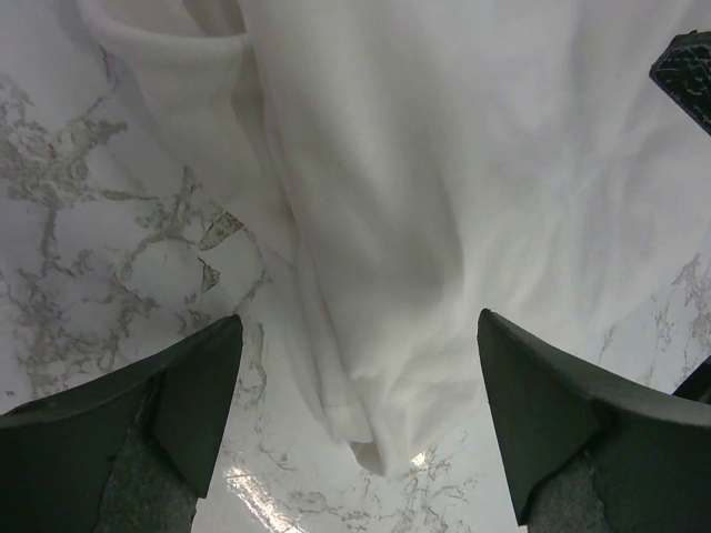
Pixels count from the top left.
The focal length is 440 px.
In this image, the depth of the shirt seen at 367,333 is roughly 6.0in.
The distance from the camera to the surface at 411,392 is 7.0in.
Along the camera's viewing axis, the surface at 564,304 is 7.4in out.
